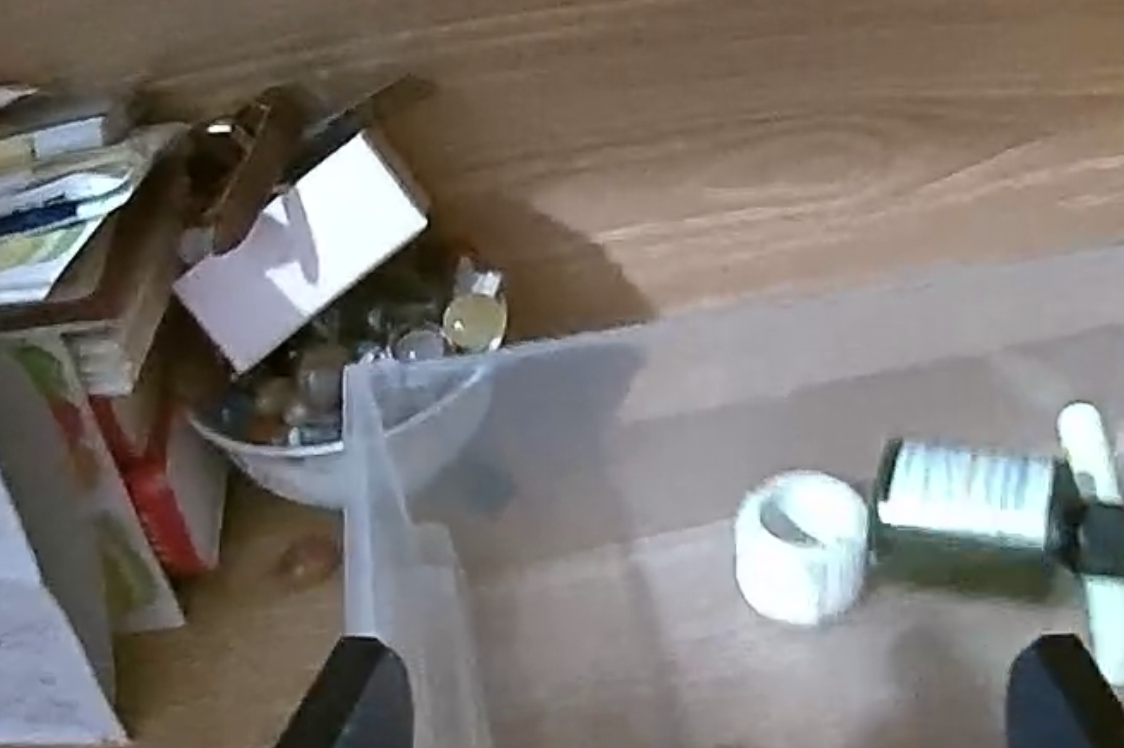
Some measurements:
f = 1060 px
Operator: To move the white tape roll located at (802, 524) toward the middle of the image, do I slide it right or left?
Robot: Left
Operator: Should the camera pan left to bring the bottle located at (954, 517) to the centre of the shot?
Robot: No
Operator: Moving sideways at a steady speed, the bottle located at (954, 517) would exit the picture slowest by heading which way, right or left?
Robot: Left
